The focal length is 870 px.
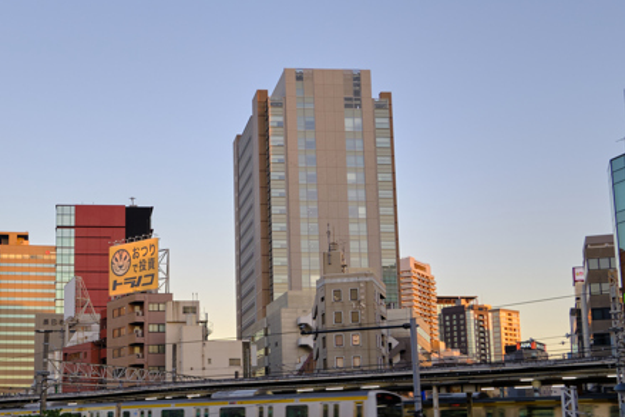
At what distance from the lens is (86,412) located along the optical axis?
5506 cm

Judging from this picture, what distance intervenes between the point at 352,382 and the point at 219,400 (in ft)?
55.6

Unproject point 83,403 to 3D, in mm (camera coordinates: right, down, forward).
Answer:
(-17250, 14780, 63292)

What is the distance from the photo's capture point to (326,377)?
65311 millimetres

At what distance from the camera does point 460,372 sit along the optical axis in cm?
5717

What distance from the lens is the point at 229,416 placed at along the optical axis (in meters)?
49.1

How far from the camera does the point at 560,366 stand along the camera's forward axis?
183ft

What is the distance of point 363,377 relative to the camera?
6392cm

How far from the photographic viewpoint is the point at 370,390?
151ft

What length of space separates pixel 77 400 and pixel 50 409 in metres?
8.52

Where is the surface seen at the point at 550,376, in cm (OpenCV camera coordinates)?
(1464, 1072, 5782)

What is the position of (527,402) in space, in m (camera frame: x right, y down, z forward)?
(11.71, 10.90, 50.79)

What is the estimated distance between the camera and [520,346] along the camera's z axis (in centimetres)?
6328

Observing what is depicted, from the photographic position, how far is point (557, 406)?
49.6m
